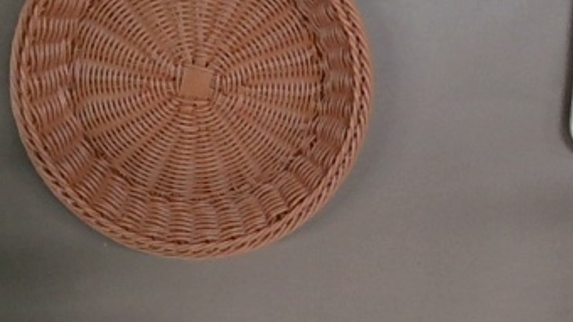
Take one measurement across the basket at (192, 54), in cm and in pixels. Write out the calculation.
Physical size: about 29.2 cm
Opposite edges: (10, 78), (371, 78)
Apparent size = 371 - 10 = 361 px
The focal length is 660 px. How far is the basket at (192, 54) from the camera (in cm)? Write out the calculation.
Depth = focal length * physical size / apparent size = 660 * 29.2 / 361 = 53.4 cm
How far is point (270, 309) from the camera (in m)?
0.65
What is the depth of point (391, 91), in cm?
60.5
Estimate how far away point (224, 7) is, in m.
0.56
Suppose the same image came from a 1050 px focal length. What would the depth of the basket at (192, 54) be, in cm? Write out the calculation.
Depth = focal length * physical size / apparent size = 1050 * 29.2 / 361 = 84.9 cm
